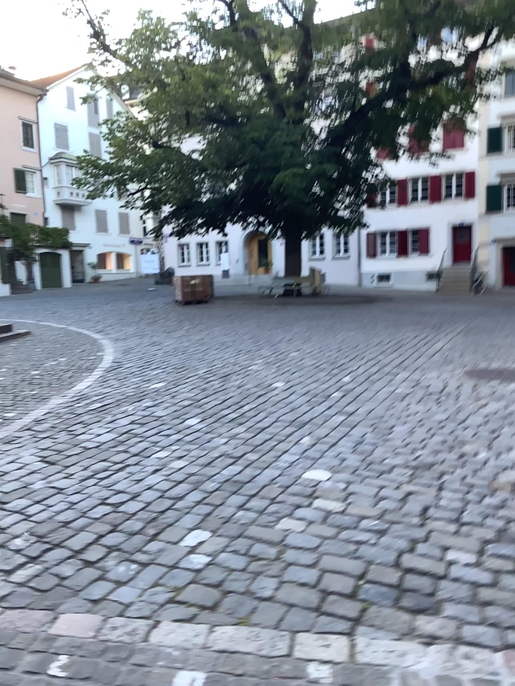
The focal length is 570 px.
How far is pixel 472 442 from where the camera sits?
4035 mm

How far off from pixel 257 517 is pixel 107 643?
1.15 m

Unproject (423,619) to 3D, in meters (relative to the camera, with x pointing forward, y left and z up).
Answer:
(2.16, -0.63, -1.08)

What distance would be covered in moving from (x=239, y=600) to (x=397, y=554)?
793 mm

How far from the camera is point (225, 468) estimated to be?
12.4 ft

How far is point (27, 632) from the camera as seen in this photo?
2.13m

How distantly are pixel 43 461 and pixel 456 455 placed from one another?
2.81 metres

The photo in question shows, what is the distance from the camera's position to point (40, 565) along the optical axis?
263cm

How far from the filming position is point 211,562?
261 centimetres

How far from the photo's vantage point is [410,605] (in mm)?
2236

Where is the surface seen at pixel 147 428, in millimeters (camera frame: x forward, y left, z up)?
(4625, 884, -758)

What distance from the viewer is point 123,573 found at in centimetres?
254

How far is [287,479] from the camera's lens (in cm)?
356

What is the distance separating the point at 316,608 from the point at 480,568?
2.58 ft

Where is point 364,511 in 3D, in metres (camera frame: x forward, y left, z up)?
(3.07, -0.58, -0.95)

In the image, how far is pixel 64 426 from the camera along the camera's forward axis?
4.69 m
